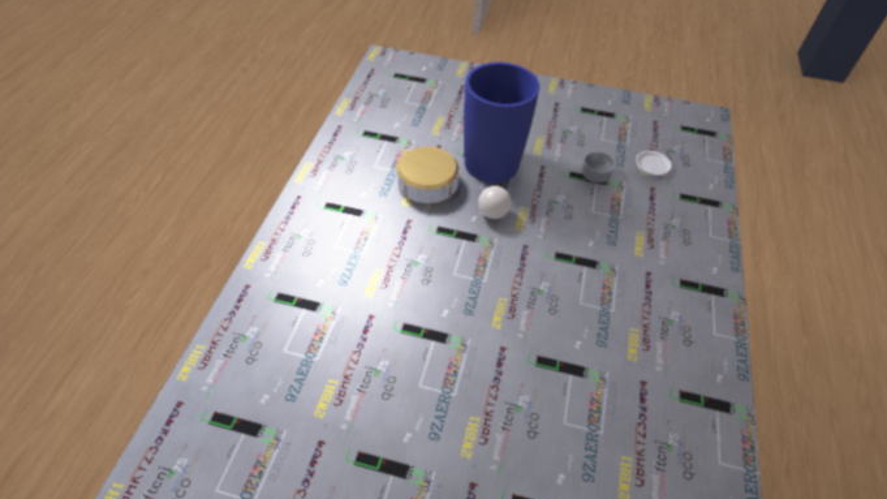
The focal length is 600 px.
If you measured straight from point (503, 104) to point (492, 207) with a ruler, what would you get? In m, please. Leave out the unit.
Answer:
0.130
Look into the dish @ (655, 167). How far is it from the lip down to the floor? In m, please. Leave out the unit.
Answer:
0.006
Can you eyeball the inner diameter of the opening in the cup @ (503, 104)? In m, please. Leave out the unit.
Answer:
0.086
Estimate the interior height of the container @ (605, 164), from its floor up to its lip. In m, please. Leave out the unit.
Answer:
0.018
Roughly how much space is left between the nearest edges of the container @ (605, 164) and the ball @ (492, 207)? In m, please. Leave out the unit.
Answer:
0.133
